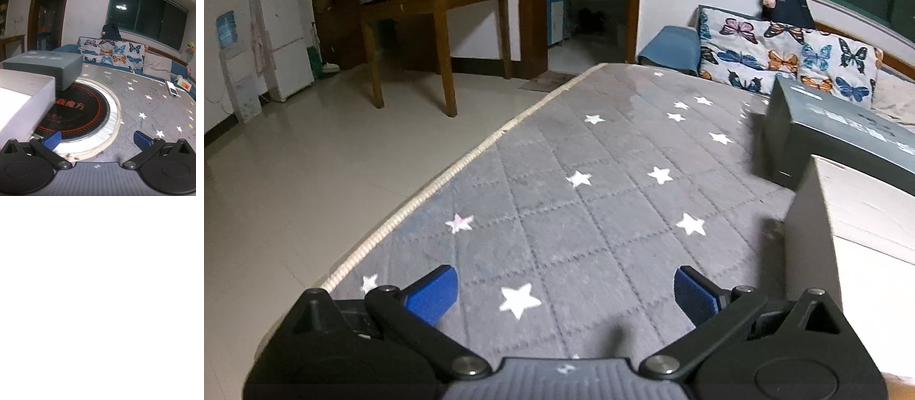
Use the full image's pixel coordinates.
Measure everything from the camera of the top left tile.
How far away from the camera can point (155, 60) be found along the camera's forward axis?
1.690 meters

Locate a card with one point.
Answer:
(185, 85)

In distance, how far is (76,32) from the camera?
1805 millimetres

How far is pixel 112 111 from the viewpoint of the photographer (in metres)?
0.278

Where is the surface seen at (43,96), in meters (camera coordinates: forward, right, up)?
(0.195, -0.103, 0.004)

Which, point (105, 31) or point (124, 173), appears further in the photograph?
point (105, 31)

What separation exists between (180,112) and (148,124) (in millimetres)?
189

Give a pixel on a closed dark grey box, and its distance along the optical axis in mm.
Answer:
(44,66), 281 mm

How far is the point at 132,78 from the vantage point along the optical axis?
0.488m

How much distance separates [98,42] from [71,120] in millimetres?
1724

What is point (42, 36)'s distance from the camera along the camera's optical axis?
2663 millimetres

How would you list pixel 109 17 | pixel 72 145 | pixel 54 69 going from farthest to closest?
pixel 109 17, pixel 54 69, pixel 72 145

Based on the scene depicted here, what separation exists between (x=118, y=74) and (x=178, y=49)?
2.972m

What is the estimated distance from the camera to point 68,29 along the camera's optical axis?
1.783 metres

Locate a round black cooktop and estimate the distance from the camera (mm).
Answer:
(79, 108), 265 mm

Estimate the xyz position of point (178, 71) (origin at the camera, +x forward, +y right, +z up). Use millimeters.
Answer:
(1762, 1594, 562)

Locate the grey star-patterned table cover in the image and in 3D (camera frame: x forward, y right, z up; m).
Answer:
[149,108], at (0.306, 0.152, -0.030)

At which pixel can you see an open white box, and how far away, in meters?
(6, 102), 0.222 meters

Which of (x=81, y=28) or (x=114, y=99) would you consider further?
(x=81, y=28)

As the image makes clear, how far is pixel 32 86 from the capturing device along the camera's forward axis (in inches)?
9.89

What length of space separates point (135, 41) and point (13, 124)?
267.1 cm

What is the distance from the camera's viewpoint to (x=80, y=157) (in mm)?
160
